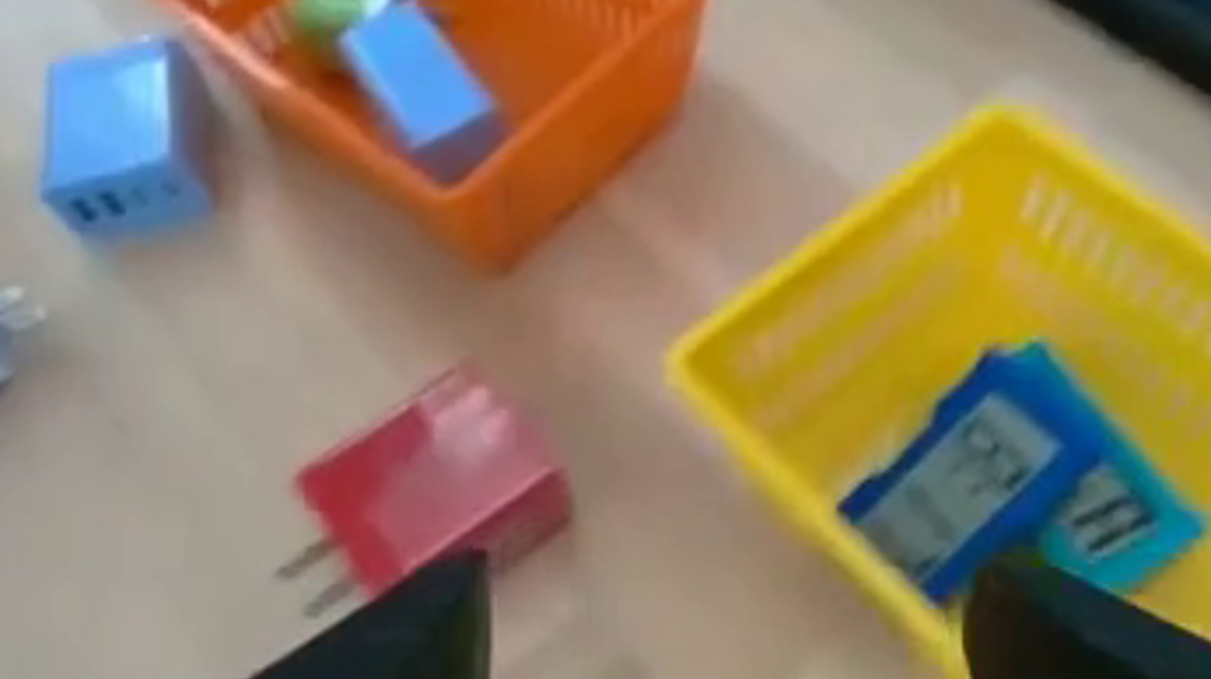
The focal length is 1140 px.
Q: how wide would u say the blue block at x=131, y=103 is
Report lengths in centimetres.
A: 4.8
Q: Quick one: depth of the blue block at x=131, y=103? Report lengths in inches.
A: 14.1
